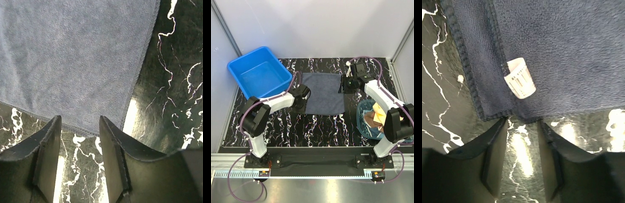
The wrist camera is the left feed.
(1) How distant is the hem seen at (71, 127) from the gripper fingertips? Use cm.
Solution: 15.9 cm
